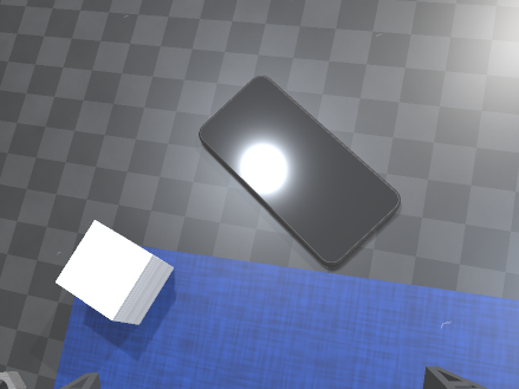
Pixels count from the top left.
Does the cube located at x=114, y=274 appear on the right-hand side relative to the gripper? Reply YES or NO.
NO
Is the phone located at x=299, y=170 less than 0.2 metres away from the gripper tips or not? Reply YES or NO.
NO
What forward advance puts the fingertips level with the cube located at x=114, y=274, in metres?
About 0.175 metres.
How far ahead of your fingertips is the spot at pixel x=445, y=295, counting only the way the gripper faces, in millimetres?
Approximately 173 millimetres.
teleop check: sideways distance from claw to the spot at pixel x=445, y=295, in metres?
For the spot at pixel x=445, y=295: 0.136 metres to the right.
